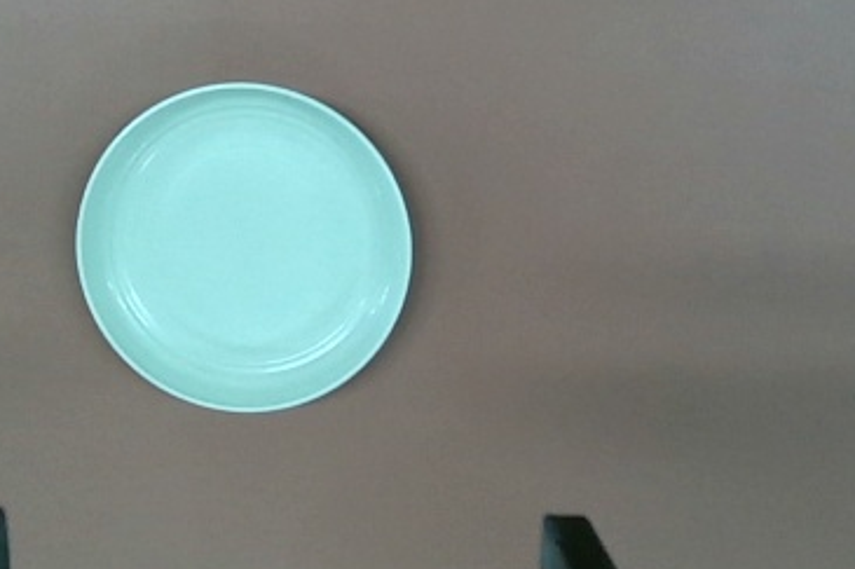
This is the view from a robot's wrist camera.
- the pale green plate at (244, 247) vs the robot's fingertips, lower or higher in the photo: higher
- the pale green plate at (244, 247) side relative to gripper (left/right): left
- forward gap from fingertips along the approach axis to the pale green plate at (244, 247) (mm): 391
